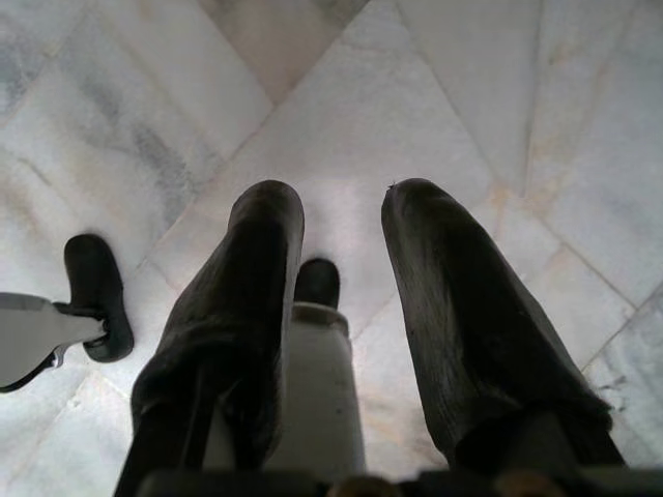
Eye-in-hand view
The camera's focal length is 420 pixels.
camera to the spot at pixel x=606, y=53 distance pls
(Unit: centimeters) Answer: About 63.6 cm.
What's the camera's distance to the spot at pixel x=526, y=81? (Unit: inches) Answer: 24.8 in from the camera.
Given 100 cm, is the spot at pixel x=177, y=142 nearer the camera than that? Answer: Yes.
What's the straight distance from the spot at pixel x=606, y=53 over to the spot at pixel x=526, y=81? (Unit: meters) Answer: It comes to 0.136 m.
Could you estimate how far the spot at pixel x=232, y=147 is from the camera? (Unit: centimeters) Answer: That's 62.3 cm.
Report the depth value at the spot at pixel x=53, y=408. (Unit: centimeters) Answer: About 64.2 cm from the camera.
